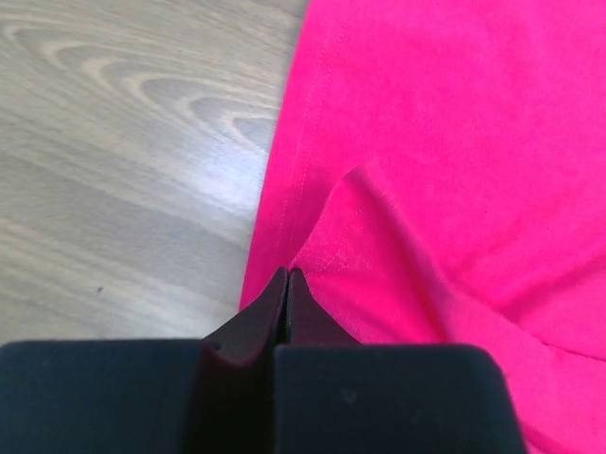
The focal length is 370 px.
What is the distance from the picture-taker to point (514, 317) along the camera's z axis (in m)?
0.194

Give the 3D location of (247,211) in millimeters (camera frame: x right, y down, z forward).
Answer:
(-28, -8, 193)

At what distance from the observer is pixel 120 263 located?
7.53 inches

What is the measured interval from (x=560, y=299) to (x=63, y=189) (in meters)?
0.264

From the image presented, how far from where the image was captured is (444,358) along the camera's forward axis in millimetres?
32

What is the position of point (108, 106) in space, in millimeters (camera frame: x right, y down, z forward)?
(-99, -61, 189)

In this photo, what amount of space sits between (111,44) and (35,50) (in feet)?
0.122

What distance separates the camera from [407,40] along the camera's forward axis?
193 millimetres

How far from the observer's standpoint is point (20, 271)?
0.621 ft

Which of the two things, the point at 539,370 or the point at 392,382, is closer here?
the point at 392,382

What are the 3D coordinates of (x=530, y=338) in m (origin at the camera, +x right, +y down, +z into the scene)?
(0.119, 0.058, 0.193)

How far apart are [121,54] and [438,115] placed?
6.51 inches

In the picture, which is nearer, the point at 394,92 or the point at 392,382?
the point at 392,382

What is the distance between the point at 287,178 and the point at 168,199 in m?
0.062

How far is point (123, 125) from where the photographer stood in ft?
0.621

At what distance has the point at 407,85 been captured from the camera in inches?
7.62

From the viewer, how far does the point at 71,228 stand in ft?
0.623

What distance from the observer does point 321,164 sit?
193 mm

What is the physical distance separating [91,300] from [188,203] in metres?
0.071

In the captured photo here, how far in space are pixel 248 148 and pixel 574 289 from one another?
7.36 inches
